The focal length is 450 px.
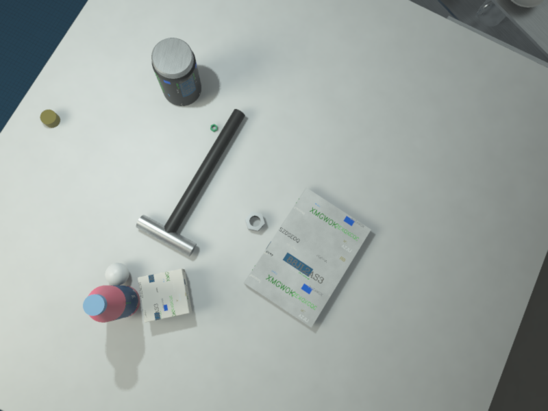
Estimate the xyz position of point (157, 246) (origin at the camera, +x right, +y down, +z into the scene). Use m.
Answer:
(-0.213, 0.075, 0.830)

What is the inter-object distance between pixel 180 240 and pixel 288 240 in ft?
0.640

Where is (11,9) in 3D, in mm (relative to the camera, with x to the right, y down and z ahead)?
(-1009, -753, 1747)

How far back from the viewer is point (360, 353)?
0.819m

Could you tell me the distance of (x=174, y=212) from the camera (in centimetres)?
82.0

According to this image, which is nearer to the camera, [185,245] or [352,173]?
[185,245]

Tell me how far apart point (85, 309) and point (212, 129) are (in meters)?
0.399

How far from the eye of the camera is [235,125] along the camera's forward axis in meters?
0.857

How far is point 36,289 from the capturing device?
2.637 feet

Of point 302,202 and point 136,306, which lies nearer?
point 136,306

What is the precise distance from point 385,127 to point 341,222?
220 millimetres

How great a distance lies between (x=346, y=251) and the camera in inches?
32.78

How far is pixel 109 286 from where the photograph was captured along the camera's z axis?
69.8 cm

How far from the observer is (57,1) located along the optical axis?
69.50 inches

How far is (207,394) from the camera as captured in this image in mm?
791

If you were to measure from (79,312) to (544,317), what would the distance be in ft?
2.677

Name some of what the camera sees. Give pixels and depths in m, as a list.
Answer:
- jar (177, 71): 0.755 m
- cap (50, 118): 0.840 m
- box (164, 295): 0.777 m
- hammer (191, 192): 0.826 m

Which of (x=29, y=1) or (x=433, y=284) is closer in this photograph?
(x=433, y=284)
